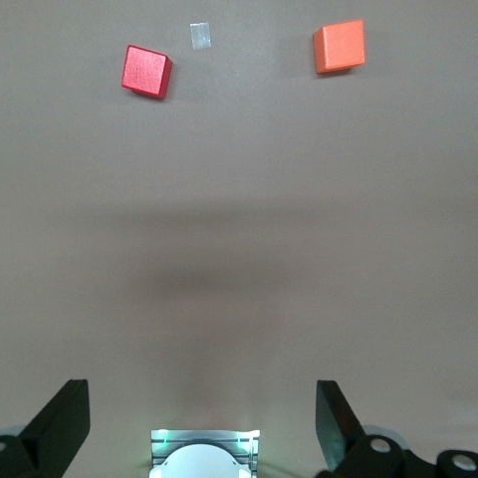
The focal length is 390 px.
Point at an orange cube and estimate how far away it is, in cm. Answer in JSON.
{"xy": [339, 42], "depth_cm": 46.5}
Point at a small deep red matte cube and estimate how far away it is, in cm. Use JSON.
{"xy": [146, 67], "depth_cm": 47.0}
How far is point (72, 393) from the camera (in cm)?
13.5
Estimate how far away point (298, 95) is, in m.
0.528
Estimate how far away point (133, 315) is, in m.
0.621
